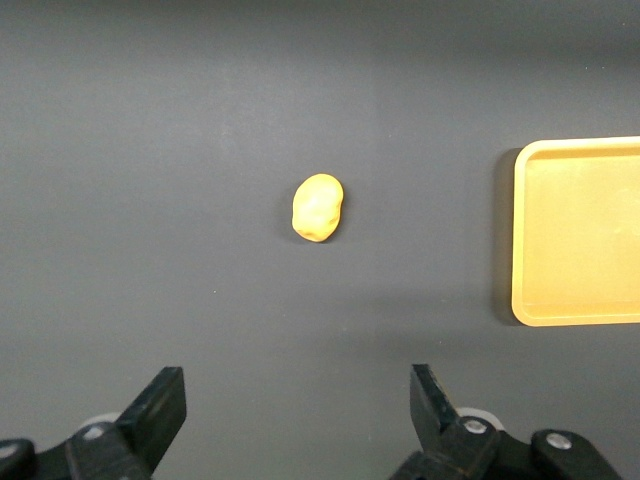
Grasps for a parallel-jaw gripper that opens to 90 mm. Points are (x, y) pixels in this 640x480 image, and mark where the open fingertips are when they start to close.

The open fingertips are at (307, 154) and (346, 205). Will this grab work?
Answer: No

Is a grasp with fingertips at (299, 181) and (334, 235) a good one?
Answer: Yes

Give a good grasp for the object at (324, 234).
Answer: [[286, 203], [347, 211]]

